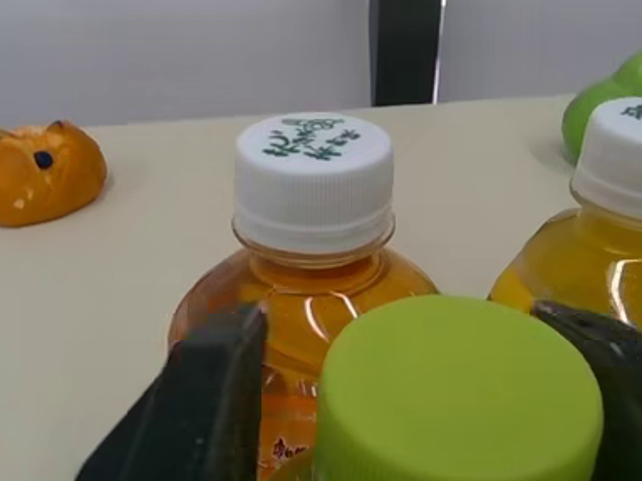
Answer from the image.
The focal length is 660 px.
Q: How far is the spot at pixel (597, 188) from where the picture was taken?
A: Approx. 12.9 cm.
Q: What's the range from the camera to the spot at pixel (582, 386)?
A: Approx. 7.3 cm.
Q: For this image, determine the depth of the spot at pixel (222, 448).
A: Approx. 6.6 cm.
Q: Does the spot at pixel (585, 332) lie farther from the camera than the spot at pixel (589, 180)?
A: No.
